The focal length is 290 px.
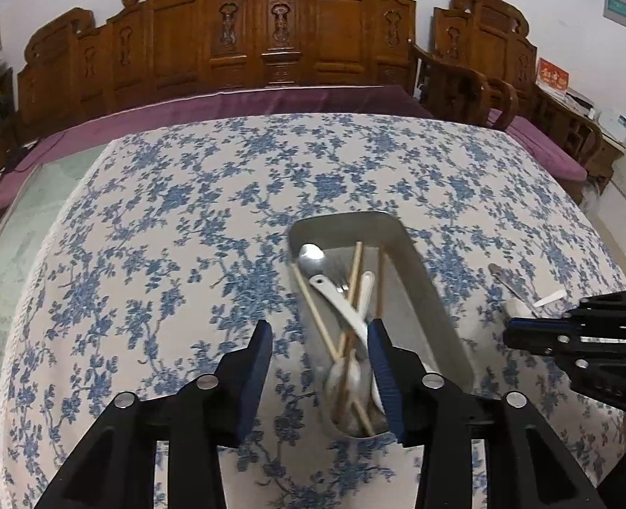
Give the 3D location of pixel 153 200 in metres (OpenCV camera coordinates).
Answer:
(-0.244, -0.082, 0.385)

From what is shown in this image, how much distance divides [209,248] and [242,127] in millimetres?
330

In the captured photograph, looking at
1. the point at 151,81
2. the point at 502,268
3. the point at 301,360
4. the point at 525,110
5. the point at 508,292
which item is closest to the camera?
the point at 301,360

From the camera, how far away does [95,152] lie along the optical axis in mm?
502

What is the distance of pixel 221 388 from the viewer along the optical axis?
0.080 metres

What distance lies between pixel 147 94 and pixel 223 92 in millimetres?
378

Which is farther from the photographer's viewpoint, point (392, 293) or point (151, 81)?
point (151, 81)

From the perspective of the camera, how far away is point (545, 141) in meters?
0.918

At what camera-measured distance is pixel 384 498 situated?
0.541ft

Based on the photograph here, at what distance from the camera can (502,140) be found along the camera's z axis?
613 mm

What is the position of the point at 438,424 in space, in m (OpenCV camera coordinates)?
(0.033, 0.046, 0.062)

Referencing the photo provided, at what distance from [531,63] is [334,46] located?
114.6 centimetres

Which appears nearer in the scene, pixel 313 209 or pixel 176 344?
pixel 176 344

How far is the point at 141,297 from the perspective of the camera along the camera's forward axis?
0.916 ft

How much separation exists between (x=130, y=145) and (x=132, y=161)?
0.082 meters

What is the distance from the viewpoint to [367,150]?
0.489 metres

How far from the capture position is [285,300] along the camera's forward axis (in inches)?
11.37

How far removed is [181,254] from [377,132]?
443 millimetres

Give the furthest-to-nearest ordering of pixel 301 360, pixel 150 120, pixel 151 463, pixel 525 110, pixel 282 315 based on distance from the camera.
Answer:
pixel 525 110 > pixel 150 120 > pixel 282 315 > pixel 301 360 > pixel 151 463

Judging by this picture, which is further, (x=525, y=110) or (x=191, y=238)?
(x=525, y=110)

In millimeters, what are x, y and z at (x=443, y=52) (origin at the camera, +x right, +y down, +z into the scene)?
(614, -963, 1012)

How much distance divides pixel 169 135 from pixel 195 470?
630 millimetres

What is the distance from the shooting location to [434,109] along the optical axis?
91.2 cm
